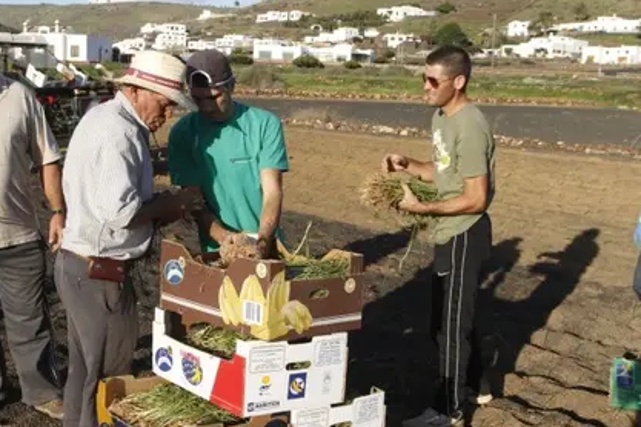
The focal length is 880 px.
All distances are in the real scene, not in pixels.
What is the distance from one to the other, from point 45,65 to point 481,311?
15.1 metres

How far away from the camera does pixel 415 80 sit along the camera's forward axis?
53.5 metres

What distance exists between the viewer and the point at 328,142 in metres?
20.0

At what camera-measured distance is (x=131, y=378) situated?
3922mm

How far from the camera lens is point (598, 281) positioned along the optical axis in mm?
9081

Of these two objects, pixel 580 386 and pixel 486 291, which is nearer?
pixel 580 386

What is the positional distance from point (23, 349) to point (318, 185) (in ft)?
31.7

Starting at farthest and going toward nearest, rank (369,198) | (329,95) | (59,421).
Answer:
(329,95) → (369,198) → (59,421)

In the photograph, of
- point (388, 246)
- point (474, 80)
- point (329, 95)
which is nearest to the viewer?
point (388, 246)

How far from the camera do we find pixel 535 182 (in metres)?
15.0

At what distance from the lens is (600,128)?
26747 millimetres

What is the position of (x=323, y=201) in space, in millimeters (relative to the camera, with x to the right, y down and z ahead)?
(42, -168, 12979)

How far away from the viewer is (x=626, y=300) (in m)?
8.44

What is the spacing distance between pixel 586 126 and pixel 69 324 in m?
25.3

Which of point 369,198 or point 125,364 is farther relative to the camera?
point 369,198

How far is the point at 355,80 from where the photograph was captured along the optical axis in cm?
5521

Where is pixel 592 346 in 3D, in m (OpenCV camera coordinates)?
(2.14, 1.05, 7.04)

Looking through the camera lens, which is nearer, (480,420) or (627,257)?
(480,420)

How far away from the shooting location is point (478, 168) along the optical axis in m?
4.69

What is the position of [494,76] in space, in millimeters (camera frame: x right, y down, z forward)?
(12244, -9708, 63327)

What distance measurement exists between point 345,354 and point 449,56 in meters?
1.77

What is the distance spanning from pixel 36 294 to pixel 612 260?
6998mm

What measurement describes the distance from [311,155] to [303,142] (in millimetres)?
2282
